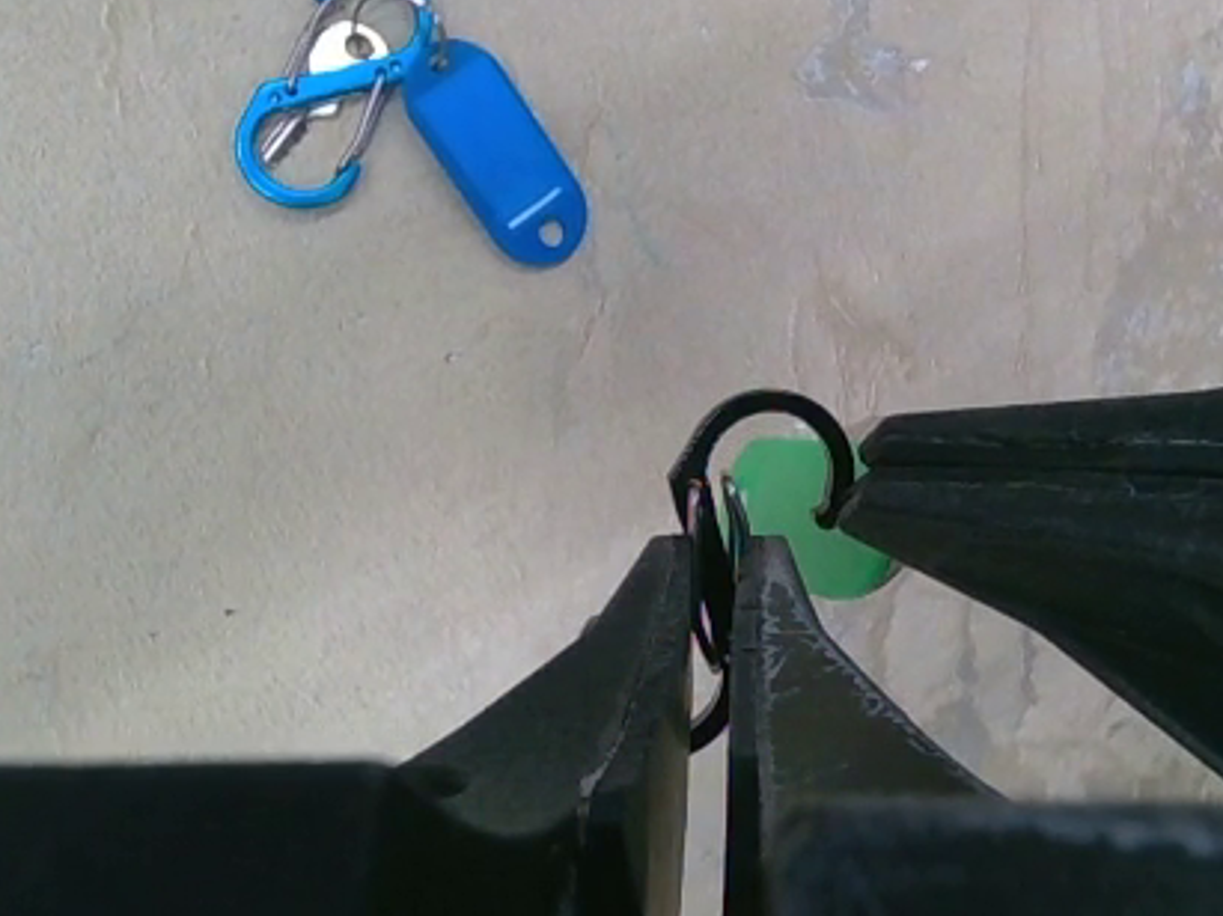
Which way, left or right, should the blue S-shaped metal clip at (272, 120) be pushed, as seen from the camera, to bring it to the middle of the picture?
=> right
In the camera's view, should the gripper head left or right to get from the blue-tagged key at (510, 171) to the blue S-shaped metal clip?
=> left
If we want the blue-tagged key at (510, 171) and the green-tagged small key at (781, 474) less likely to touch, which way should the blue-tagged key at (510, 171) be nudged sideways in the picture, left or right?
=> left
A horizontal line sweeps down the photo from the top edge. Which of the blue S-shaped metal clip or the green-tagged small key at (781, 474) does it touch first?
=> the blue S-shaped metal clip
